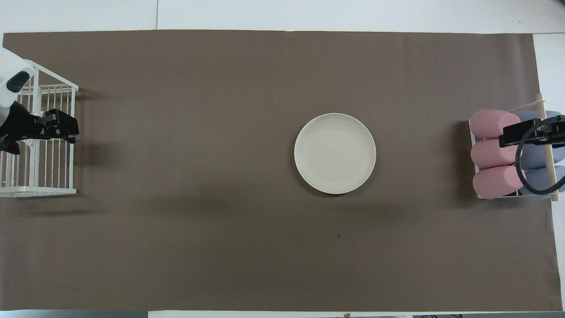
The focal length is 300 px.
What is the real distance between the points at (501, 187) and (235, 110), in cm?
70.1
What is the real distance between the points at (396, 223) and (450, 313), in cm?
27.5
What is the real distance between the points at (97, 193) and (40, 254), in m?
0.216
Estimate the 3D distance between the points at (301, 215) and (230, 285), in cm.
26.8
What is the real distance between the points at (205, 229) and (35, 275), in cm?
46.9
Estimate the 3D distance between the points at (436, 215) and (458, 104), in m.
0.328
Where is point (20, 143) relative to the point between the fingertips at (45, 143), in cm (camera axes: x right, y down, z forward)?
-18.0, -0.7, 15.6
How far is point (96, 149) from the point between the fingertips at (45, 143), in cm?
32.0
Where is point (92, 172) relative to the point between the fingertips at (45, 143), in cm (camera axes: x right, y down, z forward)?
-10.0, 6.5, 29.8
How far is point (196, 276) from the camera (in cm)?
81.8
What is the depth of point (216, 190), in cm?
84.7
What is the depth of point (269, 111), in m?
0.877
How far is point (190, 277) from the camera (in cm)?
81.8
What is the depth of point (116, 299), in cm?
80.9
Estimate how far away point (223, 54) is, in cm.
88.9
